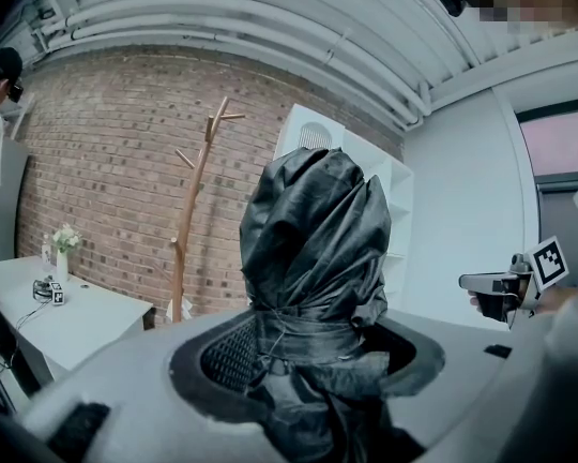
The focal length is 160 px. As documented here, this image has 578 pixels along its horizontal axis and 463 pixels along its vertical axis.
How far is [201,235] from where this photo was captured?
2.870 feet

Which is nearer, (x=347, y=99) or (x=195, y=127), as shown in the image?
(x=195, y=127)

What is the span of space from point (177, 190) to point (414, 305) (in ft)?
6.189

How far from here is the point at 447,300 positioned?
80.5 centimetres

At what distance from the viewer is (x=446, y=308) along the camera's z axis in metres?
0.797

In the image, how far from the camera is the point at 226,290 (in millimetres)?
922

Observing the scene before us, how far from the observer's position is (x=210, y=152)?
34.20 inches

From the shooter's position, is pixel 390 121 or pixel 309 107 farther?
pixel 390 121

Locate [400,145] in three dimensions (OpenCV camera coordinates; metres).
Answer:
(1.191, -0.946, 1.380)

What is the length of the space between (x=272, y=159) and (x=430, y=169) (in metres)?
1.381

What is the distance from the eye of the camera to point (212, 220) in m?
0.889

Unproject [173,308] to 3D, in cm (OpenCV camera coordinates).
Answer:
(-40.2, 26.2, 48.0)

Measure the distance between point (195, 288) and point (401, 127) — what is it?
7.102 ft

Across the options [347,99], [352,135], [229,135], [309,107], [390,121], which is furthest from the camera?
[390,121]

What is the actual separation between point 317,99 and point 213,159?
3.074 feet

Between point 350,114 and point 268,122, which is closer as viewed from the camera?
point 268,122

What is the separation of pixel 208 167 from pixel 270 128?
47.4cm

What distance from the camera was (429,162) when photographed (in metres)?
1.096

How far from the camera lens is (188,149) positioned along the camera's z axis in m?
0.829

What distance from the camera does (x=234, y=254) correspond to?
93.3 centimetres

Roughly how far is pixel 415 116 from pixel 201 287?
7.117 ft

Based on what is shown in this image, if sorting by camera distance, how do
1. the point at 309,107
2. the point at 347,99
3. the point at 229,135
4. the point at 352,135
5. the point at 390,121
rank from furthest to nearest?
the point at 390,121 → the point at 347,99 → the point at 309,107 → the point at 229,135 → the point at 352,135

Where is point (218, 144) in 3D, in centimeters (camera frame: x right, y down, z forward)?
(-43.1, -51.9, 88.0)
